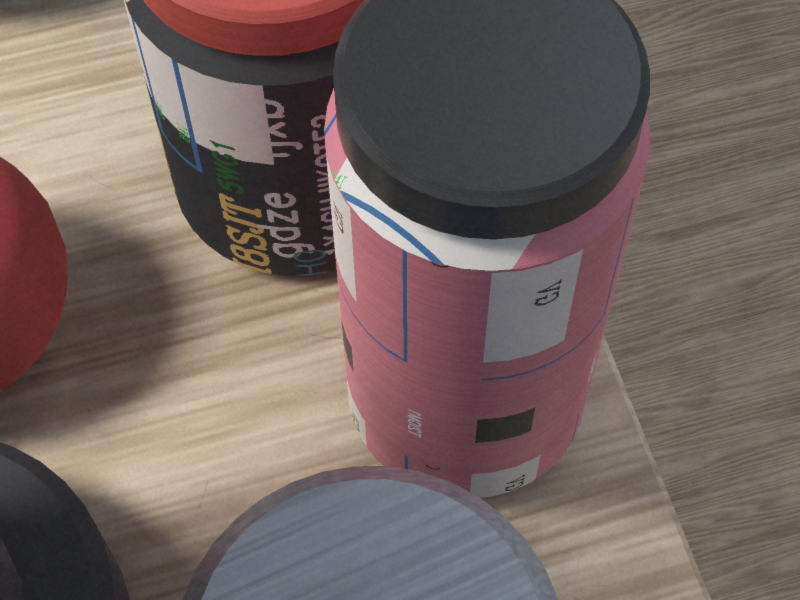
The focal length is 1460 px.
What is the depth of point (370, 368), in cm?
33.1
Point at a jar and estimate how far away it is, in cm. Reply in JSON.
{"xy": [481, 223], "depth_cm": 25.9}
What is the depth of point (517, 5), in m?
0.272
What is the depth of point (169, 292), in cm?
40.9
